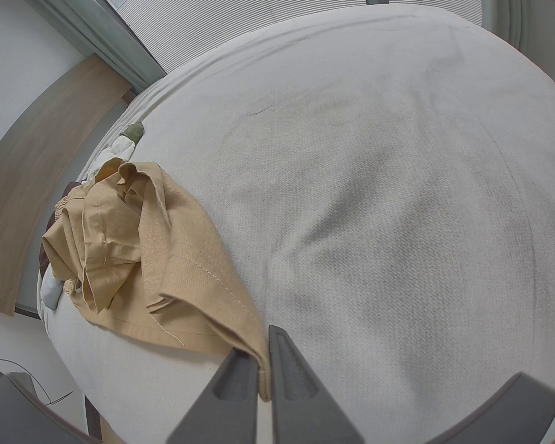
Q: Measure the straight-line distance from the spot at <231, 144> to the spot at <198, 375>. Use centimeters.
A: My estimate is 24.3 cm.
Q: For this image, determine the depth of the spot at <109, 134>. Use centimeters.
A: The camera is 66.9 cm from the spot at <109, 134>.
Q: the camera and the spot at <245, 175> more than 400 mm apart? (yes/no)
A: No.
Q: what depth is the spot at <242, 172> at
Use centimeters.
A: Somewhere near 19.0 cm.
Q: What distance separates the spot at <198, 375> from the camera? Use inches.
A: 4.3 in.
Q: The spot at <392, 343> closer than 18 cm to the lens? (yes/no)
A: Yes.
